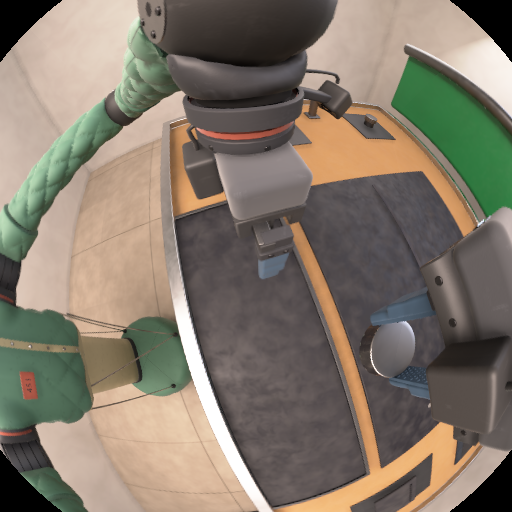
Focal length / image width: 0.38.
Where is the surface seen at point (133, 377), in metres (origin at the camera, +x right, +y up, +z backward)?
(-0.686, -0.681, -0.780)

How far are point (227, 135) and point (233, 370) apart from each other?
0.447 m

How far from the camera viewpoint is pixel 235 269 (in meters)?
0.482

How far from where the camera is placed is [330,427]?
1.051 feet

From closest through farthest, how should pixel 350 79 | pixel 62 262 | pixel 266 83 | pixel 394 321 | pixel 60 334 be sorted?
pixel 266 83
pixel 394 321
pixel 60 334
pixel 62 262
pixel 350 79

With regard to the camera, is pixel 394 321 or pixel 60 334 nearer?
pixel 394 321

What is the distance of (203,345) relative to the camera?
412mm

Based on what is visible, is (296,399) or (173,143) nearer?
(296,399)

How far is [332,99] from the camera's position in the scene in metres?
0.105

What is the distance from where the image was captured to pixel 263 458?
29.2 cm

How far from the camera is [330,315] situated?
447mm

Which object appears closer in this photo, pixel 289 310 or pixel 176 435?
pixel 289 310

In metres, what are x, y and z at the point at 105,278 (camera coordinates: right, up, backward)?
(-1.307, -0.195, -1.318)

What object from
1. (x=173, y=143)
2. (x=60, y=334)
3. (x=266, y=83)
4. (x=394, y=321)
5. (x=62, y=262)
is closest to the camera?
(x=266, y=83)

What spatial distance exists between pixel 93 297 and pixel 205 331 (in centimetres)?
156.0

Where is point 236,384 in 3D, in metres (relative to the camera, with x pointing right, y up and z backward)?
(-0.045, -0.296, -0.377)

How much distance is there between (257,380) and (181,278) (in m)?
0.306

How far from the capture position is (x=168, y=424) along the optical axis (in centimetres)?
90.3

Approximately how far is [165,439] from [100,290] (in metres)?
1.322

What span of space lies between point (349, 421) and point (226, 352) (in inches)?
14.69

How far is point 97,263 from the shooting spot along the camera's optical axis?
1371mm

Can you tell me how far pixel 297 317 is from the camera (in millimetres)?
435

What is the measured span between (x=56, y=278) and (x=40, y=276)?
210mm
